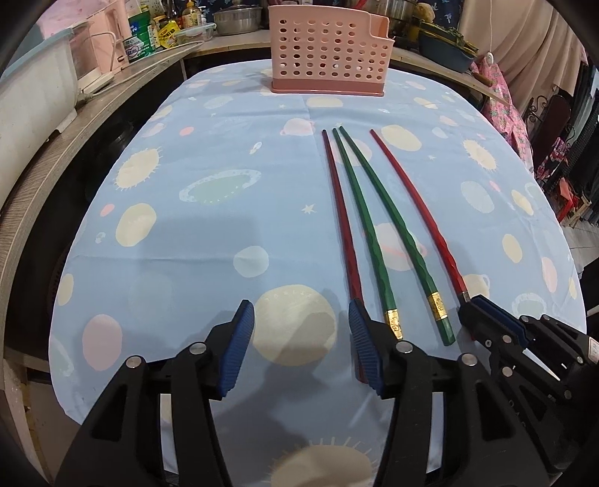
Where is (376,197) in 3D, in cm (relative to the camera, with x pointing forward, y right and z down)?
(18.7, 6.5, -3.8)

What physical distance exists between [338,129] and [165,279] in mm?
230

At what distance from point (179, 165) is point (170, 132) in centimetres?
8.6

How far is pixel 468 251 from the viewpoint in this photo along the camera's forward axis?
162mm

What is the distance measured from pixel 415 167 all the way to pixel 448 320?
0.16 metres

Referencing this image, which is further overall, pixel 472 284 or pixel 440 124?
pixel 440 124

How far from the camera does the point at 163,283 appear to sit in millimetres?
143

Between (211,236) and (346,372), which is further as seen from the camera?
(211,236)

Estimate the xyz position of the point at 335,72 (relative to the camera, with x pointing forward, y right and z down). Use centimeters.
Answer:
(26.9, 5.1, -25.2)

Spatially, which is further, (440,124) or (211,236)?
(440,124)

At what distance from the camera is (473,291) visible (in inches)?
5.64

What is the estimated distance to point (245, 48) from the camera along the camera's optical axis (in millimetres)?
434

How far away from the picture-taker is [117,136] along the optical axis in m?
0.36

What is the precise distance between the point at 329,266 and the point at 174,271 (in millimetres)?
111

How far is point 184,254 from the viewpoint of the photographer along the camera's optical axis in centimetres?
15.5

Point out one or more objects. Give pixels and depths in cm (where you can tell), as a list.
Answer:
- dark red chopstick (338, 209): 17.8 cm
- pink perforated utensil holder (327, 52): 24.0 cm
- counter (93, 111)

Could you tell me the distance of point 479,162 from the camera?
23.0 centimetres

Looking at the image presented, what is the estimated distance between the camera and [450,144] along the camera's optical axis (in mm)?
243
